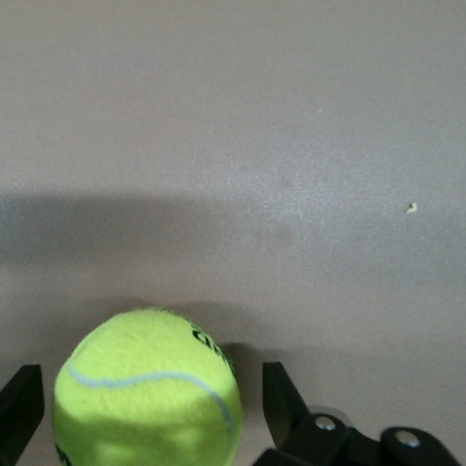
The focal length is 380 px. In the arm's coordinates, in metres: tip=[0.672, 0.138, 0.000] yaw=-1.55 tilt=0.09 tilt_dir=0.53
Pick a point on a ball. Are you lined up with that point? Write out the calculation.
Ball: pixel (148, 388)
Going straight down, the gripper lands at: (153, 371)
Error right in the picture: about 0.004 m
Error up in the picture: about 0.015 m, ignoring height (the point only appears below the landing spot because of the viewpoint)
Picture right, in the arm's axes = (cos(yaw), sin(yaw)) = (cos(-1.55), sin(-1.55)) = (0.021, -1.000)
Picture up, in the arm's axes = (-sin(yaw), cos(yaw)) = (1.000, 0.021)
Move = error right * picture right + error up * picture up = 0.004 * (0.021, -1.000) + 0.015 * (1.000, 0.021) = (0.015, -0.004) m
Goal = tip + move = (0.672, 0.138) + (0.015, -0.004) = (0.687, 0.134) m
Distance to move = sqrt(0.015^2 + (-0.004)^2) = 0.016 m
Lined up (within 0.02 m)? 0.016 < 0.02, so yes
